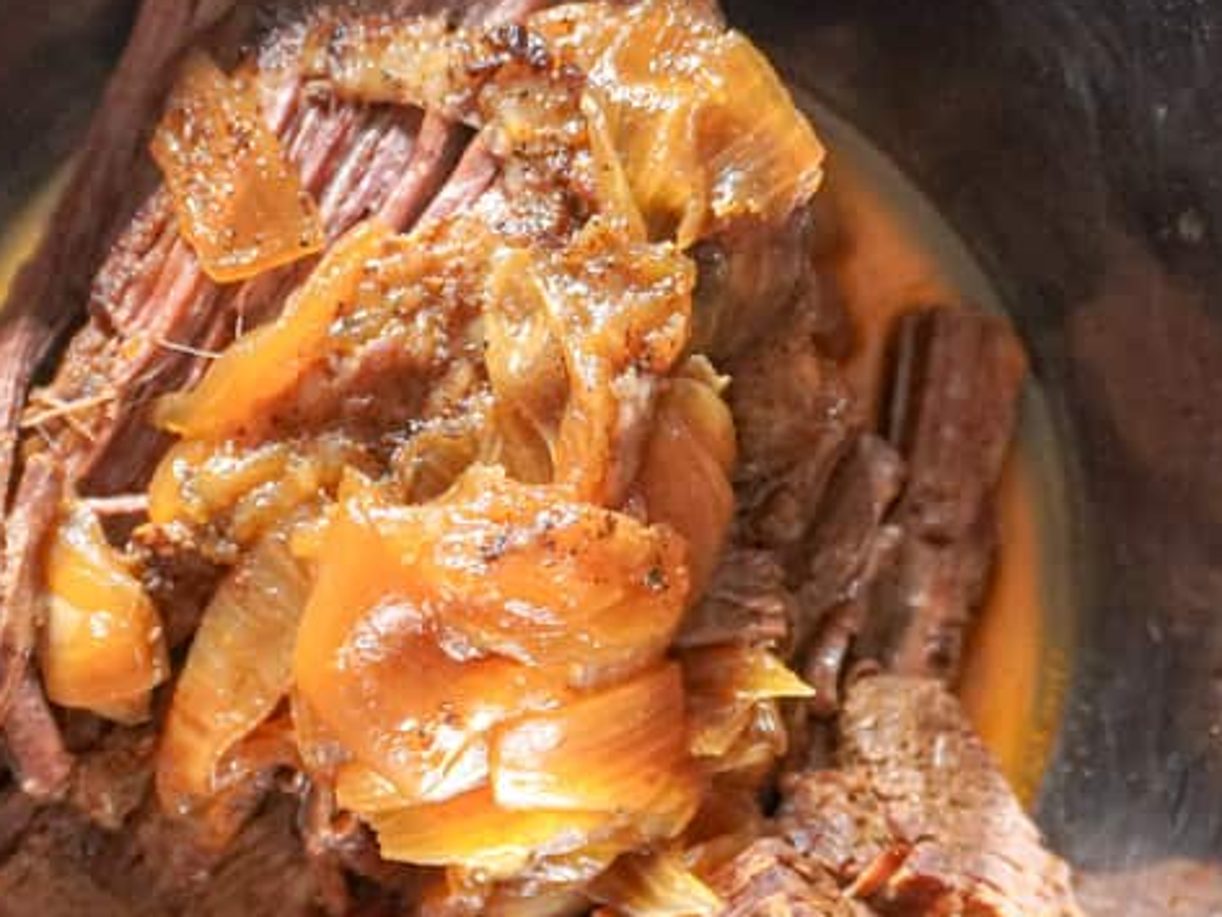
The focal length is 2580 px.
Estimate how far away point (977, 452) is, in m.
0.33
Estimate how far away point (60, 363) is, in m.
0.31
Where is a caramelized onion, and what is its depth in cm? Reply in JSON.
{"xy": [542, 576], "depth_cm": 27.0}
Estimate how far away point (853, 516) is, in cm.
32.0
